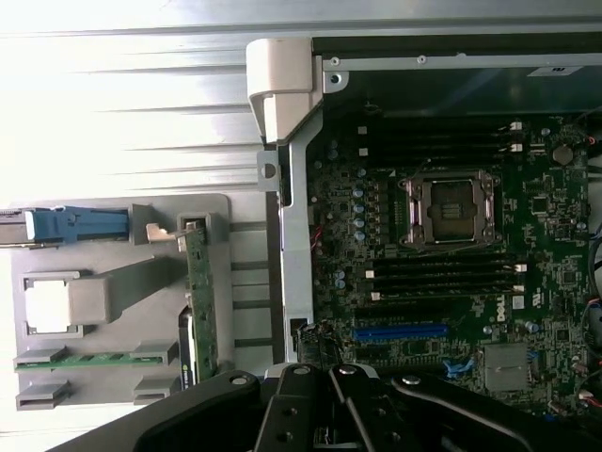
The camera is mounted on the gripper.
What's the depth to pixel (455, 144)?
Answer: Maybe 35.9cm.
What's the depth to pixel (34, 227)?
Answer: Maybe 20.9cm.
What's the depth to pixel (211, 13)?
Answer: Maybe 36.6cm.
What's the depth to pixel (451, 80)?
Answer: Maybe 24.8cm.
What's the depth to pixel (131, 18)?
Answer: Maybe 36.5cm.
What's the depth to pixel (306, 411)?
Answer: Maybe 8.5cm.
